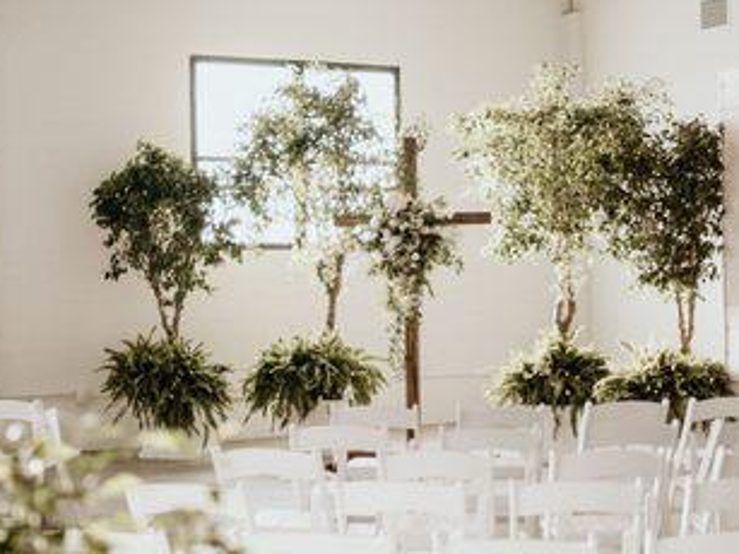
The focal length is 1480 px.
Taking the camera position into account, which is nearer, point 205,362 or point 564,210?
point 564,210

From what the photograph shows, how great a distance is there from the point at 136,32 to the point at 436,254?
4496mm

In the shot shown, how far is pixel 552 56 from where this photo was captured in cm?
1461

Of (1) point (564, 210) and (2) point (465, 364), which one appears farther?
(2) point (465, 364)

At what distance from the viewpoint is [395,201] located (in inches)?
375

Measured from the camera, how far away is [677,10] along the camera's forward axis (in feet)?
42.3

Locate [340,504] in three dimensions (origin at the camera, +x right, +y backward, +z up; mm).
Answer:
(-89, -4600, -708)

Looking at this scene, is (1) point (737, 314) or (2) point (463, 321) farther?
(2) point (463, 321)

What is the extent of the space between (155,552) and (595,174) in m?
6.28

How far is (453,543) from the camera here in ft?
11.7

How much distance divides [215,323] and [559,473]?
813 centimetres

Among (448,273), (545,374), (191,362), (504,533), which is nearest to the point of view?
(504,533)

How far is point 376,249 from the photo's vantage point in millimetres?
9498

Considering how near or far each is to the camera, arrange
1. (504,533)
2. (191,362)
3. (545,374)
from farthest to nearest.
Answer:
(191,362) > (545,374) > (504,533)

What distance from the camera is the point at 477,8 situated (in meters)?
14.3

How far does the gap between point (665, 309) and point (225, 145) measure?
4200 mm

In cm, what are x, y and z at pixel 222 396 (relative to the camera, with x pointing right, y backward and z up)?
(-115, -1164, -93)

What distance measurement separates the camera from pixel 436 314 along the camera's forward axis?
14008 millimetres

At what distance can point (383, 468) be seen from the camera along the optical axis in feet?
17.8

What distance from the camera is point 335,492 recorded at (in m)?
4.67

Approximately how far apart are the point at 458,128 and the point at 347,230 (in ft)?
3.56

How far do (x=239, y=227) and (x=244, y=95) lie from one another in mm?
1491

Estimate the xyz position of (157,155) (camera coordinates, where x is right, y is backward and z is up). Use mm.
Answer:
(-1700, -11998, 978)
